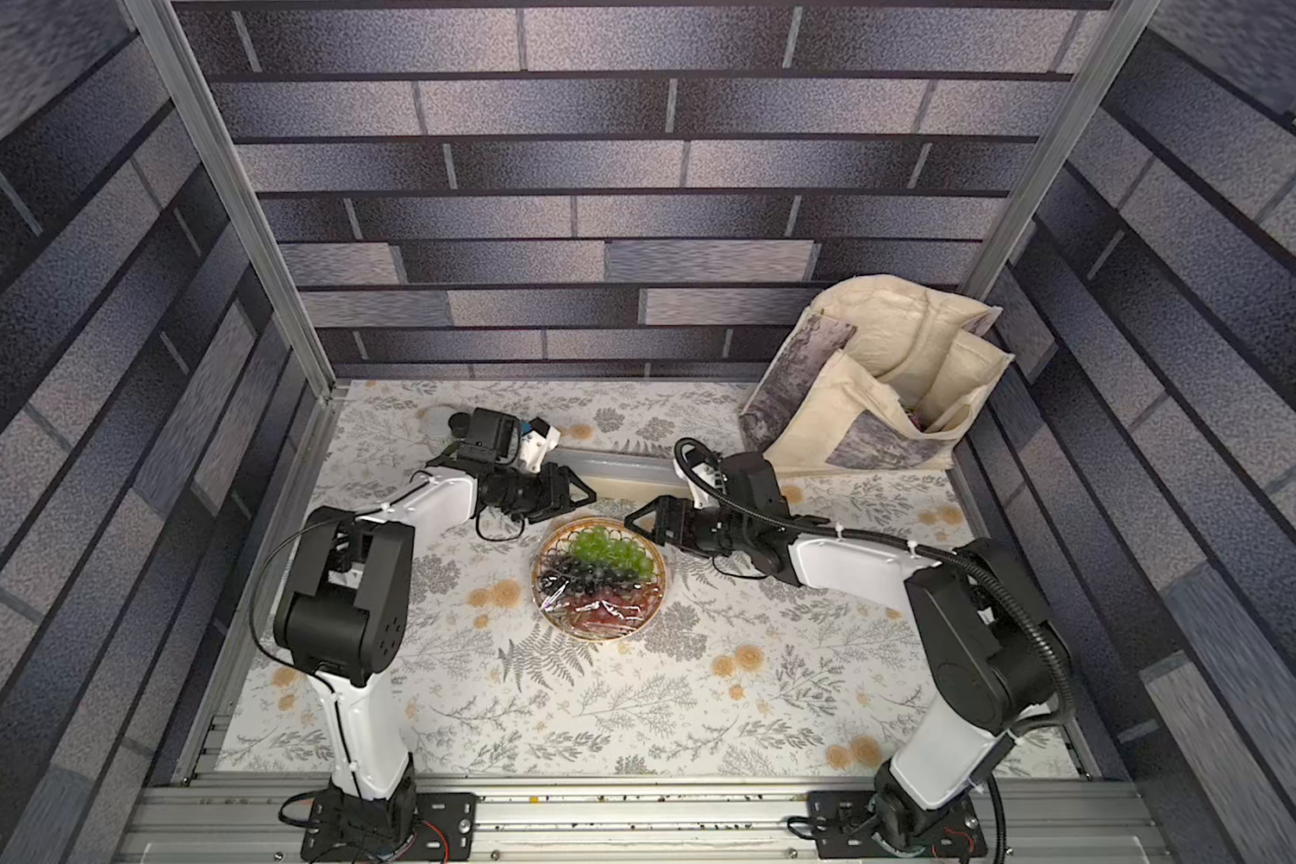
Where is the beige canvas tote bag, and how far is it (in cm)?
(879, 374), 109.1 cm
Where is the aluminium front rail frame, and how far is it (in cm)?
(1080, 831), 89.8 cm
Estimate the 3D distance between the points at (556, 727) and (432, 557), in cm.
32.9
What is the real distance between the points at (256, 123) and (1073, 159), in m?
1.160
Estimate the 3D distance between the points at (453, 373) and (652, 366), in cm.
40.1
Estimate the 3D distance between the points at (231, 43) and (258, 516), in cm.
69.0
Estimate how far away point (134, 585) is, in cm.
75.8
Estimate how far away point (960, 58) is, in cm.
83.8
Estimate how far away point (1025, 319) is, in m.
0.978
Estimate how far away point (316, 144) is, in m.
0.913
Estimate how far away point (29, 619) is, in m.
0.616
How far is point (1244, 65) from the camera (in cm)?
64.3
